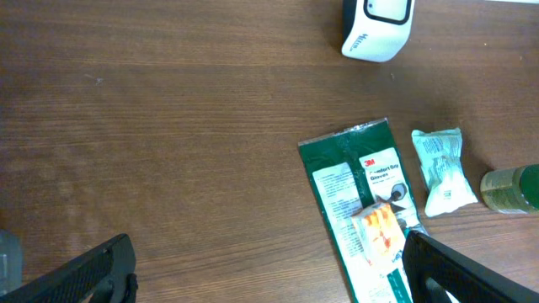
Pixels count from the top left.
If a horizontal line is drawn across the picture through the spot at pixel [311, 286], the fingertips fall above it.
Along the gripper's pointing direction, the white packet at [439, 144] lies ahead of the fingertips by 0.28 meters.
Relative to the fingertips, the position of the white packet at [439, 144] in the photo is higher.
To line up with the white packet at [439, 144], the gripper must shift right.
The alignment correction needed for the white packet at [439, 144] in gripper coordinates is 0.24 meters right and 0.09 meters down.
